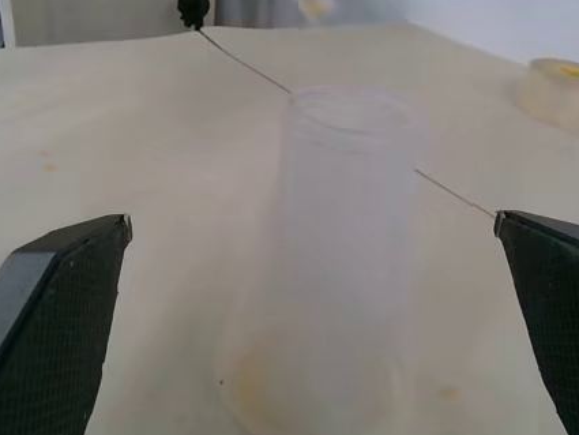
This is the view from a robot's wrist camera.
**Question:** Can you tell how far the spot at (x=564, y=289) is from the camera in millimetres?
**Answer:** 80 mm

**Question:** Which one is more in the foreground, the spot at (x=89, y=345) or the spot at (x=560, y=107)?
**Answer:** the spot at (x=89, y=345)

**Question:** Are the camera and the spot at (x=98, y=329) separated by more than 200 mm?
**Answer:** nope

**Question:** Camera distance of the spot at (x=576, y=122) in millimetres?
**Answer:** 577 mm

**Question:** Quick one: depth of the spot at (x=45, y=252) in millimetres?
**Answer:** 75 mm

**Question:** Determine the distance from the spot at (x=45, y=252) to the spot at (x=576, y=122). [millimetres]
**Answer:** 620 mm

